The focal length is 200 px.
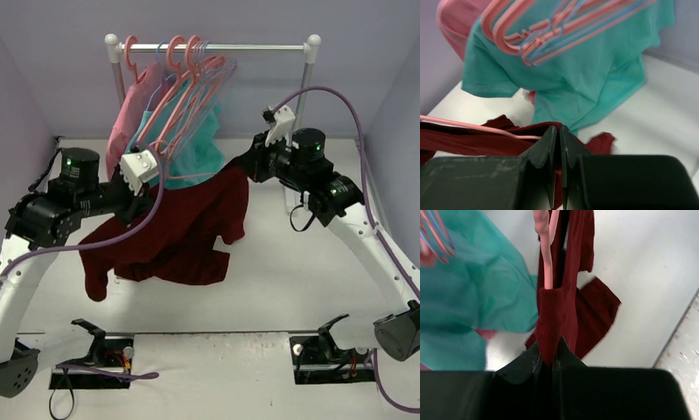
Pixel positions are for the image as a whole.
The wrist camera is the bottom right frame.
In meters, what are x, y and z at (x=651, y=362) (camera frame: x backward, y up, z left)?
(-0.451, -0.111, -0.212)

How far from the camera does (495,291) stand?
18.90 inches

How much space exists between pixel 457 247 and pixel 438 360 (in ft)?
0.949

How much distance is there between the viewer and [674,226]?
50.3 cm

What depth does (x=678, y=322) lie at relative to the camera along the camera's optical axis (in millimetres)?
462

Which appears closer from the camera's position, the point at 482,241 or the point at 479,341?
the point at 479,341

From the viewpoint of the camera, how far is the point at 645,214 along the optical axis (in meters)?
0.515

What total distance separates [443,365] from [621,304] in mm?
388

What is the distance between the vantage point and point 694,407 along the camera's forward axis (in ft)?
1.402

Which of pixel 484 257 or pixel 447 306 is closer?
pixel 447 306

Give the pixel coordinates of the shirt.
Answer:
(575,267)

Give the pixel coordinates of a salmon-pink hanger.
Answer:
(548,257)

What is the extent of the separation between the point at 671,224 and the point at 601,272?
22.3cm

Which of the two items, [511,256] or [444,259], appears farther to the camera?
[511,256]

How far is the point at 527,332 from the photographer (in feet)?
1.592

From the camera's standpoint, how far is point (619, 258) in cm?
50.0

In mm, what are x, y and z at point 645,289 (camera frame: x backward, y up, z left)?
(-482, 63, -211)

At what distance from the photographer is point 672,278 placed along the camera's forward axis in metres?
0.481

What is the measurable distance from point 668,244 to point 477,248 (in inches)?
19.36
